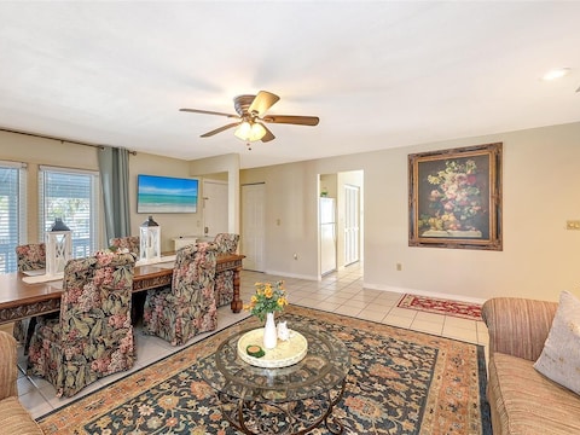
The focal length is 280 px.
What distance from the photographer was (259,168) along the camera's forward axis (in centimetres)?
619

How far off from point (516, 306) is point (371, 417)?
1133mm

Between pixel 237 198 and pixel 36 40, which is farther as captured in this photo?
pixel 237 198

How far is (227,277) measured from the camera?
3.86 m

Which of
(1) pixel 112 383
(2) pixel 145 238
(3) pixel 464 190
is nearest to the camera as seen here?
(1) pixel 112 383

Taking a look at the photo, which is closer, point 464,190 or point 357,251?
point 464,190

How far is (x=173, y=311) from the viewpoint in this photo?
2.71 meters

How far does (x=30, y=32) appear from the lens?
5.21ft

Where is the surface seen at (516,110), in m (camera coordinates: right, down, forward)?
(2.34, -1.11, 3.00)

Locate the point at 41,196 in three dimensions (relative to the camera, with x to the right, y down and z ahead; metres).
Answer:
(-3.30, -0.28, 3.67)

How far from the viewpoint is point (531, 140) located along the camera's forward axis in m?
3.67

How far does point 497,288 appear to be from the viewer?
3.90 m

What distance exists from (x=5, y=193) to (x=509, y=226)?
643 cm

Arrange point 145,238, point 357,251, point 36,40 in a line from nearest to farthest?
1. point 36,40
2. point 145,238
3. point 357,251

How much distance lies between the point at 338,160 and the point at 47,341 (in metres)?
4.53

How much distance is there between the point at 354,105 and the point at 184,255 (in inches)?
85.3

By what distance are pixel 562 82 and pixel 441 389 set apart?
2619 mm

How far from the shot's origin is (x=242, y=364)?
1.68 m

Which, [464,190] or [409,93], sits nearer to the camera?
[409,93]

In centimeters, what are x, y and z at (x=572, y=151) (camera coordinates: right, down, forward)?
(334, -78, 346)

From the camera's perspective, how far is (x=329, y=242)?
19.7ft

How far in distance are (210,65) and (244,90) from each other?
41 cm

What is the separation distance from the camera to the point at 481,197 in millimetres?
3962
